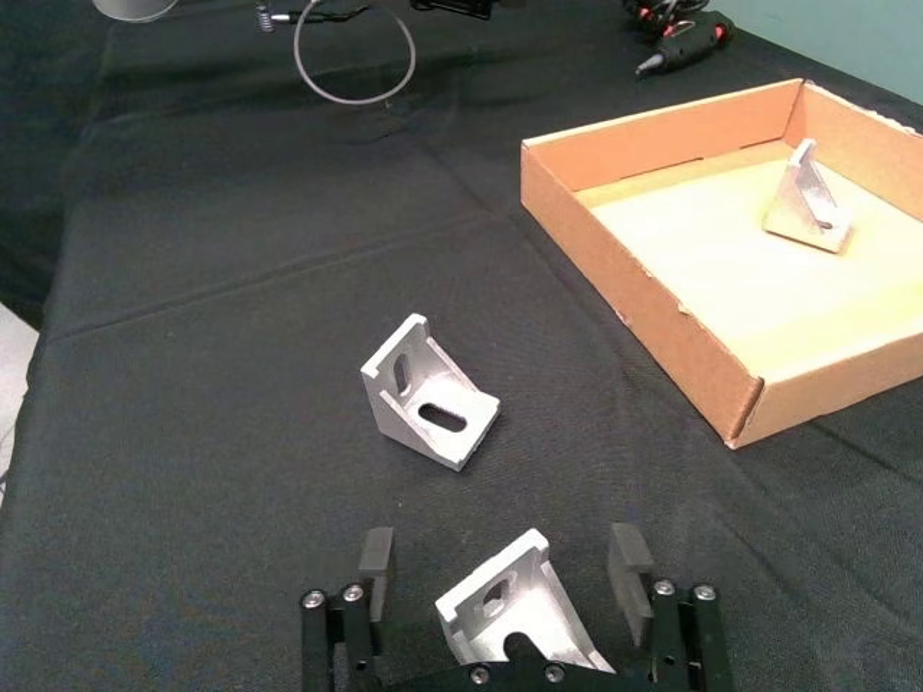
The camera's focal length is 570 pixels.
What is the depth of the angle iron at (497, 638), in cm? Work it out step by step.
Physical size ≈ 3.7 cm
Edge pixels: (457, 660), (569, 601)
Apparent size = √((569 − 457)² + (660 − 601)²) = 127 px
Depth = focal length × physical size / apparent size = 570 × 3.7 / 127 = 16.6 cm
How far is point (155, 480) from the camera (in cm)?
22.7
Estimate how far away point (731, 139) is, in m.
0.374
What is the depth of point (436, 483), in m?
0.221
